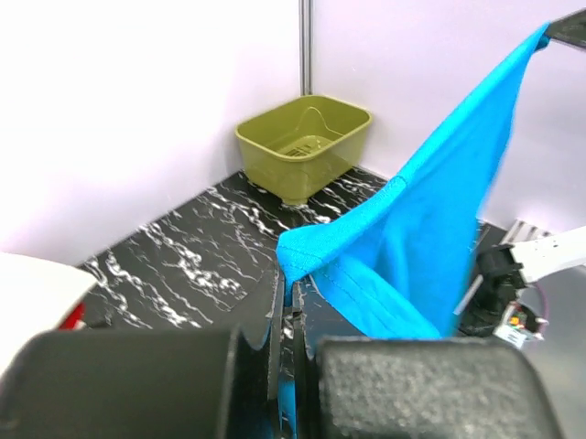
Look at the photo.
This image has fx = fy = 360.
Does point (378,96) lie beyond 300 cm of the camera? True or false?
False
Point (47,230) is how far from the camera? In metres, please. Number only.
0.775
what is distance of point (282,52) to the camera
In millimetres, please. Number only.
1058
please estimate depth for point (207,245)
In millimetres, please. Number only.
910
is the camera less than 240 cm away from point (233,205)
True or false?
True
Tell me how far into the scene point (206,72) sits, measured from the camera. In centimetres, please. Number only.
89.5
